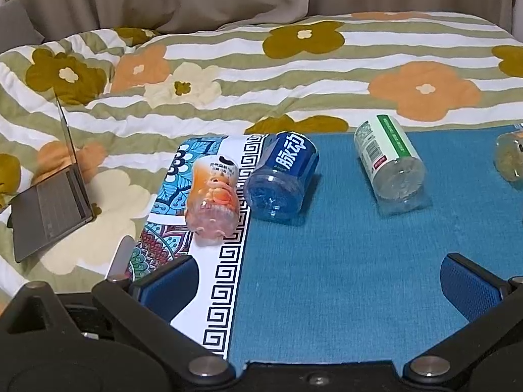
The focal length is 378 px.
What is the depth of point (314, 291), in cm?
34.4
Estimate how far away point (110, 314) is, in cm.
7.6
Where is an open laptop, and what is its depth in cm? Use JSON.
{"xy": [52, 206], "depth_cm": 69.6}
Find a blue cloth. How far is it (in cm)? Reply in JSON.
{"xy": [352, 266], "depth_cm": 36.2}
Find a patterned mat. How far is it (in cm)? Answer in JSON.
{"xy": [220, 266], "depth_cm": 37.0}
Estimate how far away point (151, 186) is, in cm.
73.8
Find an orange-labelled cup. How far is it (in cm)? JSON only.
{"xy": [211, 197], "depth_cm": 36.5}
